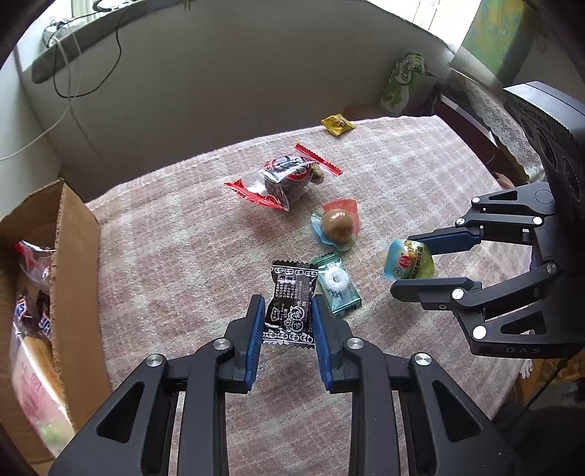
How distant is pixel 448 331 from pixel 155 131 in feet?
2.248

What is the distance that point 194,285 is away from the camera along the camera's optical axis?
0.486ft

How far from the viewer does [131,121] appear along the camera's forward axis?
39.1cm

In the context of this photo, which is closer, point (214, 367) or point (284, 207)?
point (214, 367)

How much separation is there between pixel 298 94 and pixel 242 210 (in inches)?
23.58

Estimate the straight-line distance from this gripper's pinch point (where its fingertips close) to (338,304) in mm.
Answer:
41

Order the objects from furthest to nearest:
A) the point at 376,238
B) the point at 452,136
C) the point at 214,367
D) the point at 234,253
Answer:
the point at 452,136 > the point at 376,238 > the point at 234,253 > the point at 214,367

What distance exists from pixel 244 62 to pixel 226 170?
1.461 ft

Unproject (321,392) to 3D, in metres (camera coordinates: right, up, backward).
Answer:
(0.022, -0.100, -0.126)

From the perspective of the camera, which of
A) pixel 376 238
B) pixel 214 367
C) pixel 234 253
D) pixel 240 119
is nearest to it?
pixel 214 367

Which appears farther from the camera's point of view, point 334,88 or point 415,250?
point 334,88

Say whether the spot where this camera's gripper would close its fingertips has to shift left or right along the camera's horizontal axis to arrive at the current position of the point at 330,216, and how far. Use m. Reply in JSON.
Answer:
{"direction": "right", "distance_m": 0.033}

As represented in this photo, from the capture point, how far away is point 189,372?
6.0 cm

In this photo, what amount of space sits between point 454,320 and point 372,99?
892 millimetres

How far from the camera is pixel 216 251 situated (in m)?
0.162

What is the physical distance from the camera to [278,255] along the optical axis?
167mm

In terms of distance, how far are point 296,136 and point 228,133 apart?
465 millimetres

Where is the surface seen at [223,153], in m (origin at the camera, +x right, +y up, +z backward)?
(-0.066, 0.091, -0.209)

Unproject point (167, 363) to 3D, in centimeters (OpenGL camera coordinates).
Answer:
(-4.4, -4.4, -6.5)

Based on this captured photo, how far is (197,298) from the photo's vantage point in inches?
5.69

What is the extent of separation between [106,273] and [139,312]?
0.161ft

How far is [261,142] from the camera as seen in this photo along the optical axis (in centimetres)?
21.8

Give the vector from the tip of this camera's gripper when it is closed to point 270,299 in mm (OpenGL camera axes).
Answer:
(-12, -4, -20)

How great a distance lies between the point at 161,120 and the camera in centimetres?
44.3

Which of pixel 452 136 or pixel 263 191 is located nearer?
pixel 263 191

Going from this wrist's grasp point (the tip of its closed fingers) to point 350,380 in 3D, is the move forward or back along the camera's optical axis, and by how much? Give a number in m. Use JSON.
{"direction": "back", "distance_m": 0.066}

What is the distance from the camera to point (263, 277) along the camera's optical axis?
0.517 feet
